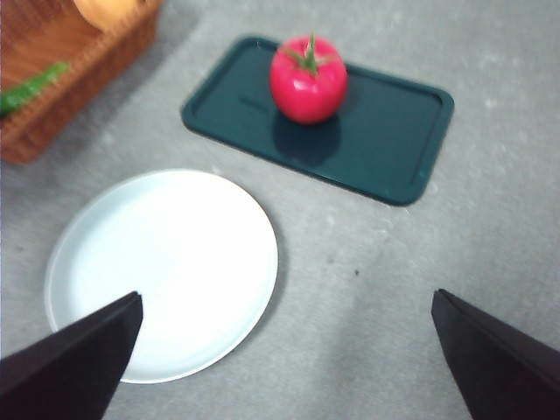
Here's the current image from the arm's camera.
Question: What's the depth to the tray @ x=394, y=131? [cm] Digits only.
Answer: 41.4

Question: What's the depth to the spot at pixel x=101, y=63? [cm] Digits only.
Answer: 42.4

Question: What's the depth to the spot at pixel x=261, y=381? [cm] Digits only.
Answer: 29.4

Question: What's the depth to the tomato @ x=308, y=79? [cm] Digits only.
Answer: 36.8

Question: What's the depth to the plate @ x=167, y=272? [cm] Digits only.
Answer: 33.7

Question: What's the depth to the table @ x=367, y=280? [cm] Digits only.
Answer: 33.4

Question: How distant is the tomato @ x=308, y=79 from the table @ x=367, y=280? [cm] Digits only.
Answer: 19.1

